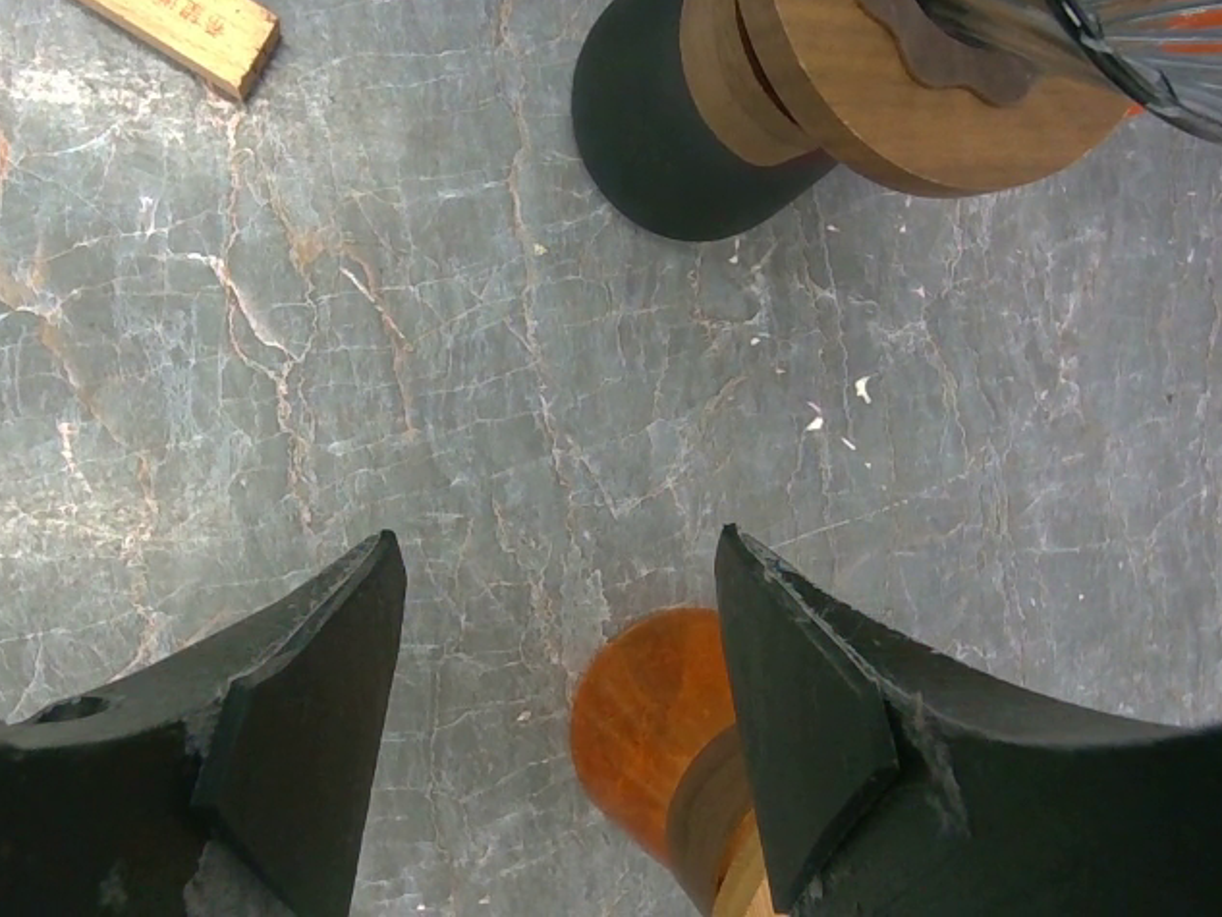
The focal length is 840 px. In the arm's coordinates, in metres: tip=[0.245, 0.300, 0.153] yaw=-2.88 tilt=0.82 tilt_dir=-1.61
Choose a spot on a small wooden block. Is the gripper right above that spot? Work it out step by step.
Small wooden block: at (211, 27)
Spot straight below the gripper: (435, 459)
Offset right in the image ≈ -0.066 m
Offset up in the image ≈ 0.130 m
Image right, in the arm's axes = (cos(yaw), sin(yaw)) = (cos(-2.88), sin(-2.88)) = (-0.966, -0.259)
Image up, in the arm's axes = (-sin(yaw), cos(yaw)) = (0.259, -0.966)
Move = offset right * image right + offset up * image up = -0.066 * (-0.966, -0.259) + 0.130 * (0.259, -0.966) = (0.097, -0.108) m
Target = tip + move = (0.245, 0.300) + (0.097, -0.108) = (0.342, 0.192) m
Distance to move = sqrt(0.097^2 + (-0.108)^2) = 0.145 m
Lined up (within 0.02 m)? 0.145 >= 0.02, so no
